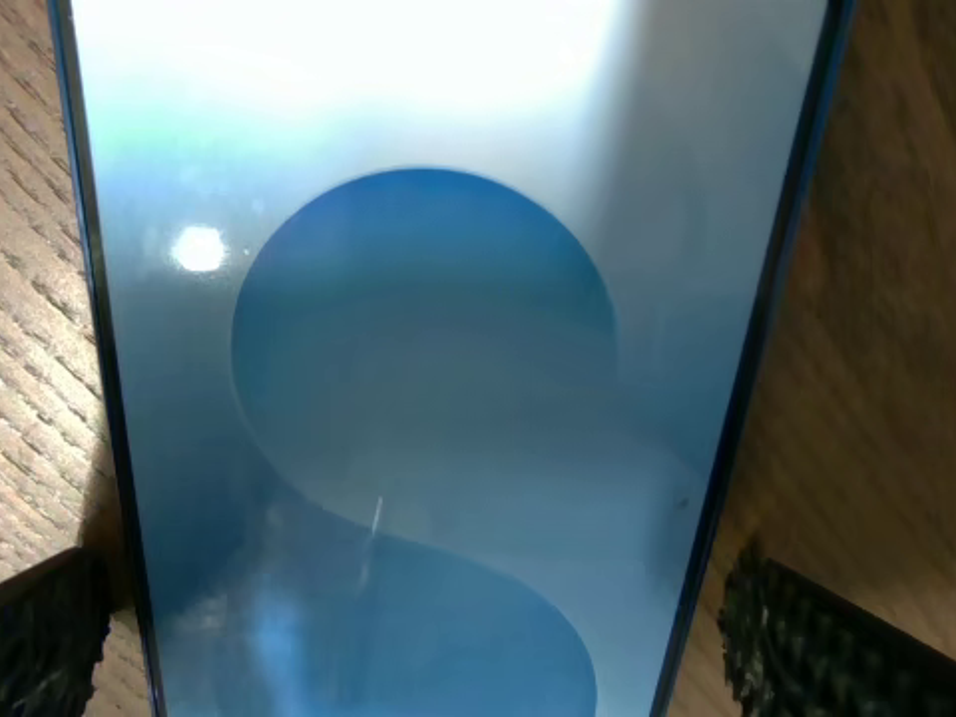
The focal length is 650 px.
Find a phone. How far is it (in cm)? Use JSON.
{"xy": [439, 202], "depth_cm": 7.5}
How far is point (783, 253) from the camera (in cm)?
7.9
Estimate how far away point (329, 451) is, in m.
0.09
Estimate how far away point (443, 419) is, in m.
0.09
